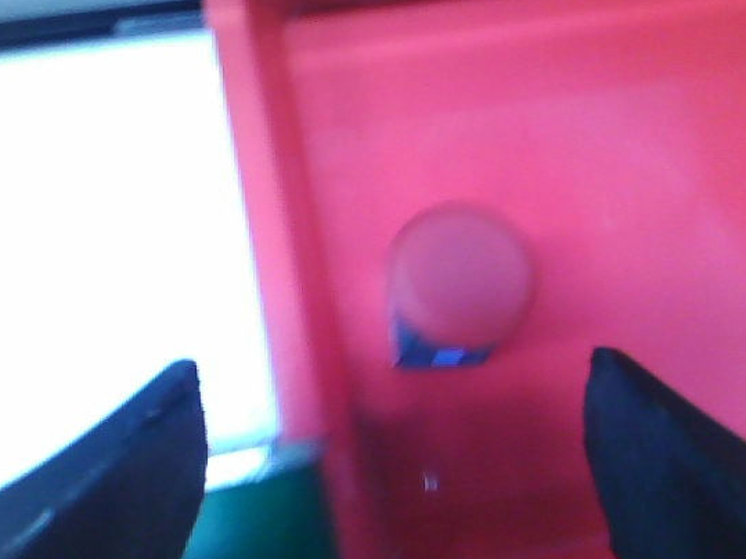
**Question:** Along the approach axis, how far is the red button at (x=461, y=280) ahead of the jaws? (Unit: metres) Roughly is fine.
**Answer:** 0.05 metres.

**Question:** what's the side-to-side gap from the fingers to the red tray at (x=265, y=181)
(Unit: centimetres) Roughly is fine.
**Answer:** Left by 4 centimetres.

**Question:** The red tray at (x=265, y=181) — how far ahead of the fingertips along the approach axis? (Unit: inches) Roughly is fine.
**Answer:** 4 inches.

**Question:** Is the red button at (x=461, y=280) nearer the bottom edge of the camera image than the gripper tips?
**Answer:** No.

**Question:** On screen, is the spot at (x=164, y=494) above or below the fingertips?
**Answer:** Below.

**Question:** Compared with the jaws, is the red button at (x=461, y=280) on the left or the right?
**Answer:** Right.

